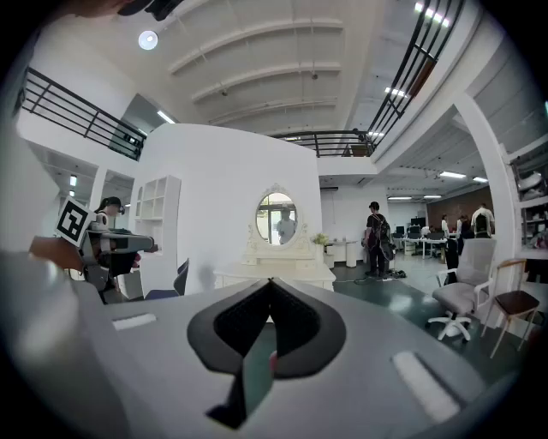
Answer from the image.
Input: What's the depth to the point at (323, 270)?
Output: 0.98 m
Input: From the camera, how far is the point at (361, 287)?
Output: 2.00 m
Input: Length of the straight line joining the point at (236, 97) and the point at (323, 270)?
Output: 5.81 m
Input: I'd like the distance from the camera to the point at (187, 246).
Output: 1.64 m
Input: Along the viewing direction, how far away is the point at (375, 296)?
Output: 1.60 m
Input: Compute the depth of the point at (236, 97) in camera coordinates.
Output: 3.72 m
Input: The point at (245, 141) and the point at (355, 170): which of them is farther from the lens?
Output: The point at (355, 170)
